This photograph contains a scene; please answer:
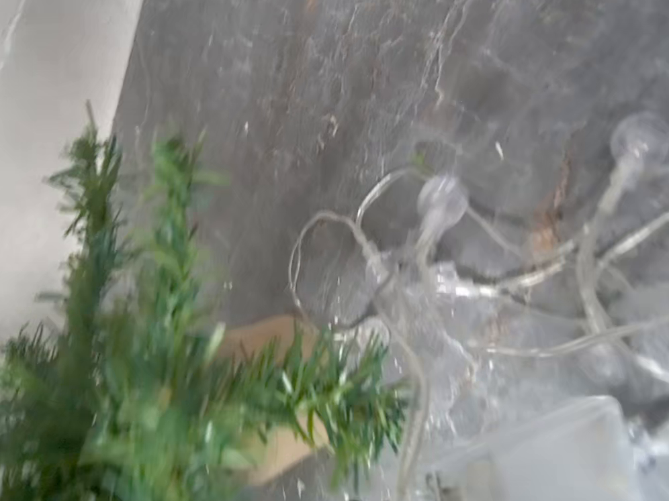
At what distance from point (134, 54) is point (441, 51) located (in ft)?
1.01

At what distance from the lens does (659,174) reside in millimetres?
140

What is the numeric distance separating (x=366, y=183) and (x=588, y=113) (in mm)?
109

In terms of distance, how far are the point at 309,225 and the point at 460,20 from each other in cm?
13.0

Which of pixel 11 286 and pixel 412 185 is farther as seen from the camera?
pixel 11 286

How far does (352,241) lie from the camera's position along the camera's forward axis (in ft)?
0.80

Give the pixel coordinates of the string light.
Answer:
[587,266]

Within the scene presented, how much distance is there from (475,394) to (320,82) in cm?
17.0

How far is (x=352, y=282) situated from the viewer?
249 mm

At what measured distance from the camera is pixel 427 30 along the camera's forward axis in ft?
0.65

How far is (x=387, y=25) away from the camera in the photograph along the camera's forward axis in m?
0.21

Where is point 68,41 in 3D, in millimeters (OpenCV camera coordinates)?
(-216, -161, 404)

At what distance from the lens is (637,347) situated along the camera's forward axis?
0.15 metres

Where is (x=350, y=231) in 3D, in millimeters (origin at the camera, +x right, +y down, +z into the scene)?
(10, -9, 246)

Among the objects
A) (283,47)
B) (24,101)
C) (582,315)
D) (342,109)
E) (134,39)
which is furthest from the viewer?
(24,101)

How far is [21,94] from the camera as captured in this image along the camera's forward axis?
0.42 meters

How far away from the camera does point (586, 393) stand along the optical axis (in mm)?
165

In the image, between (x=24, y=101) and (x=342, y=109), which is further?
(x=24, y=101)
